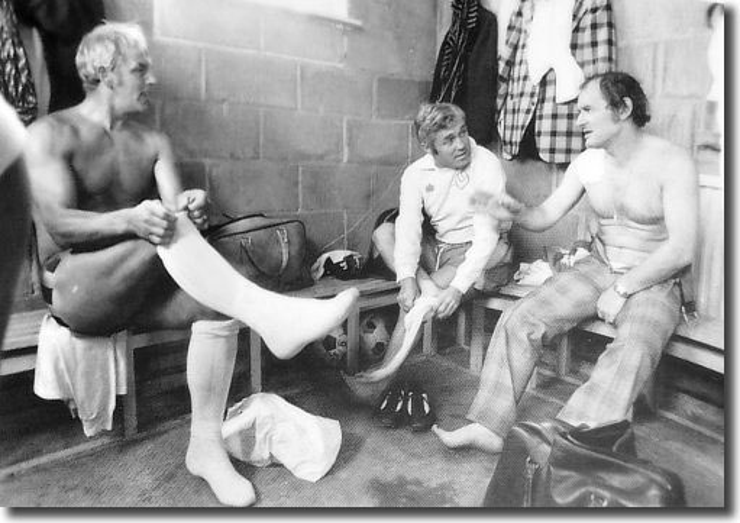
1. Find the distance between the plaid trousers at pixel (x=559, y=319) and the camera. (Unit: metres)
Roughly 2.94 metres.
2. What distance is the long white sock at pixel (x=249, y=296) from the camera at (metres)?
Depth: 2.76 metres.
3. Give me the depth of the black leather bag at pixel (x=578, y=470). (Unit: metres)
Somewhere near 2.67 metres.
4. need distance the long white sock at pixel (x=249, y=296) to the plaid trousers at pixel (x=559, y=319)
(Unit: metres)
roughly 0.91 metres
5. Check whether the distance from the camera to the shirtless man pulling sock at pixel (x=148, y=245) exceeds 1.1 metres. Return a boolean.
True
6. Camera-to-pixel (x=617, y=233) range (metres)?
The camera is 2.86 metres from pixel (x=617, y=233).
